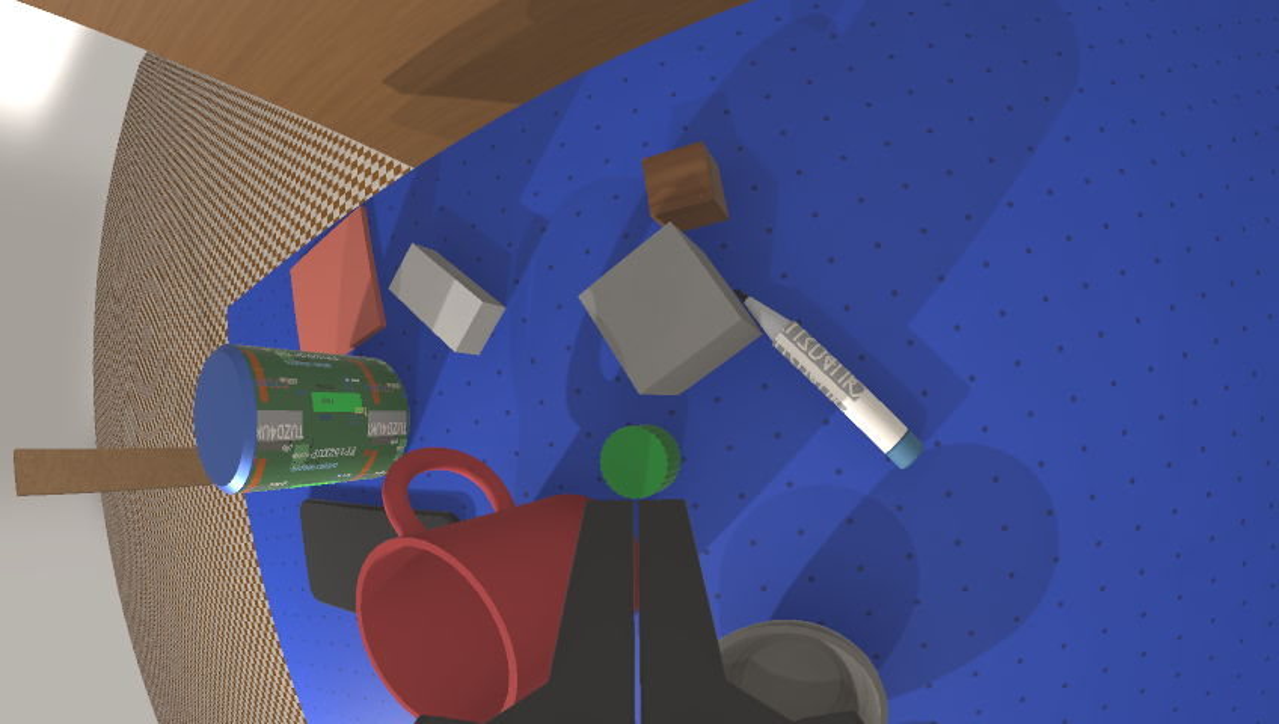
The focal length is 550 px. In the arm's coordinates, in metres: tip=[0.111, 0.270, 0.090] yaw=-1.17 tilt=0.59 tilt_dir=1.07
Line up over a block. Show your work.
Block: pixel (685, 187)
Going straight down, the gripper lands at: (765, 456)
Offset right in the image ≈ -0.025 m
Offset up in the image ≈ 0.110 m
Image right, in the arm's axes = (cos(yaw), sin(yaw)) = (cos(-1.17), sin(-1.17)) = (0.390, -0.921)
Image up, in the arm's axes = (-sin(yaw), cos(yaw)) = (0.921, 0.390)
Move = offset right × image right + offset up × image up = -0.025 × (0.390, -0.921) + 0.110 × (0.921, 0.390) = (0.092, 0.066) m
Goal = tip + move = (0.111, 0.270) + (0.092, 0.066) = (0.203, 0.336) m
Distance to move = √(0.092² + 0.066²) = 0.113 m
Lined up to begin with (within 0.02 m)? 0.113 ≥ 0.02, so no
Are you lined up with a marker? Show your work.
Marker: pixel (837, 383)
Going straight down, the gripper lands at: (765, 456)
Offset right in the image ≈ 0.031 m
Offset up in the image ≈ 0.029 m
Image right, in the arm's axes = (cos(yaw), sin(yaw)) = (cos(-1.17), sin(-1.17)) = (0.390, -0.921)
Image up, in the arm's axes = (-sin(yaw), cos(yaw)) = (0.921, 0.390)
Move = offset right × image right + offset up × image up = 0.031 × (0.390, -0.921) + 0.029 × (0.921, 0.390) = (0.039, -0.017) m
Goal = tip + move = (0.111, 0.270) + (0.039, -0.017) = (0.150, 0.253) m
Distance to move = √(0.039² + (-0.017)²) = 0.043 m
Lined up (within 0.02 m)? 0.043 ≥ 0.02, so no
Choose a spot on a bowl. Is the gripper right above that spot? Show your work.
Bowl: pixel (803, 670)
Going straight down, the gripper lands at: (765, 456)
Offset right in the image ≈ 0.020 m
Offset up in the image ≈ -0.096 m
Image right, in the arm's axes = (cos(yaw), sin(yaw)) = (cos(-1.17), sin(-1.17)) = (0.390, -0.921)
Image up, in the arm's axes = (-sin(yaw), cos(yaw)) = (0.921, 0.390)
Move = offset right × image right + offset up × image up = 0.020 × (0.390, -0.921) + (-0.096) × (0.921, 0.390) = (-0.081, -0.056) m
Goal = tip + move = (0.111, 0.270) + (-0.081, -0.056) = (0.030, 0.214) m
Distance to move = √((-0.081)² + (-0.056)²) = 0.098 m
Lined up (within 0.02 m)? 0.098 ≥ 0.02, so no
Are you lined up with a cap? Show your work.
Cap: pixel (640, 460)
Going straight down, the gripper lands at: (765, 456)
Offset right in the image ≈ -0.050 m
Offset up in the image ≈ 0.000 m
Image right, in the arm's axes = (cos(yaw), sin(yaw)) = (cos(-1.17), sin(-1.17)) = (0.390, -0.921)
Image up, in the arm's axes = (-sin(yaw), cos(yaw)) = (0.921, 0.390)
Move = offset right × image right + offset up × image up = -0.050 × (0.390, -0.921) + 0.000 × (0.921, 0.390) = (-0.020, 0.046) m
Goal = tip + move = (0.111, 0.270) + (-0.020, 0.046) = (0.091, 0.316) m
Distance to move = √((-0.020)² + 0.046²) = 0.050 m
Lined up (within 0.02 m)? 0.050 ≥ 0.02, so no
